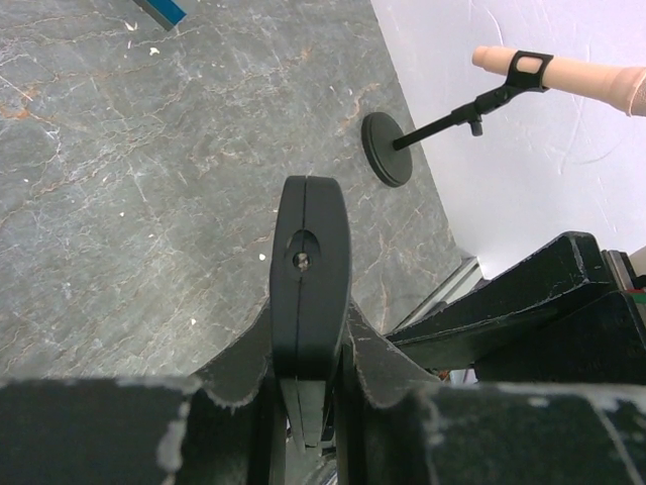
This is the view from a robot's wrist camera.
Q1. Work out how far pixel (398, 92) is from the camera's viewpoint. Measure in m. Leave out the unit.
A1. 0.752

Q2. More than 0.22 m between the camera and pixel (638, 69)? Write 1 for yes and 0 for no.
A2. 1

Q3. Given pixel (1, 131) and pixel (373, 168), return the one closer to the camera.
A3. pixel (1, 131)

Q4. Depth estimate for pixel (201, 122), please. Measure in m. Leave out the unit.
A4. 0.393

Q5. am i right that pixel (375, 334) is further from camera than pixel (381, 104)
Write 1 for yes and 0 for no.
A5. 0

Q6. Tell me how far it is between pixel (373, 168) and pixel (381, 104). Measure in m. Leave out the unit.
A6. 0.136

